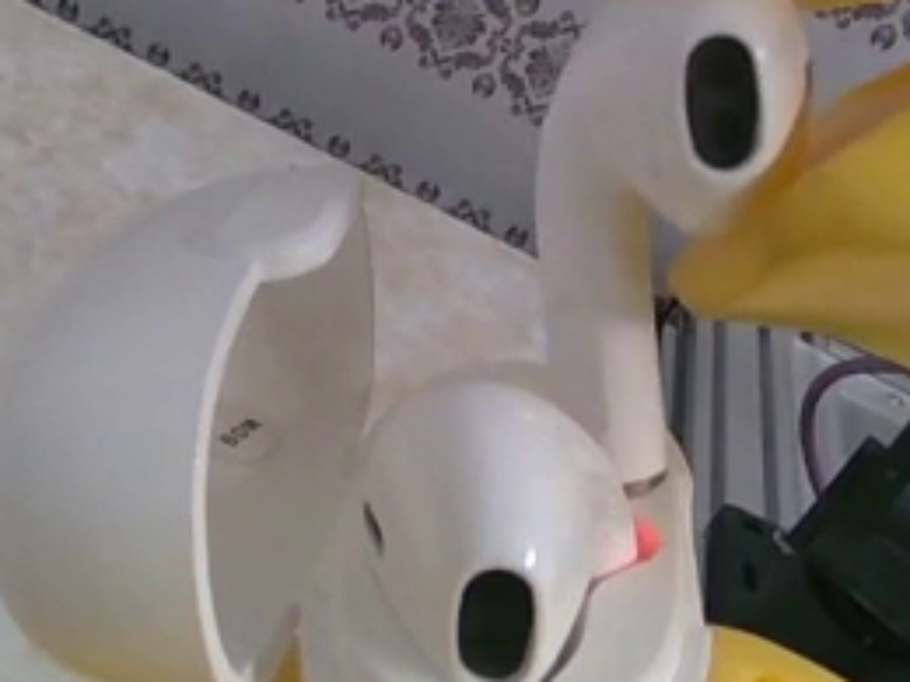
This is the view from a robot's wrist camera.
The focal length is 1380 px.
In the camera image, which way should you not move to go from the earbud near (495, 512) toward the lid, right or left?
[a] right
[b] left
a
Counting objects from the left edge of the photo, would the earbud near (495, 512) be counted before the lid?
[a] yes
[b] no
b
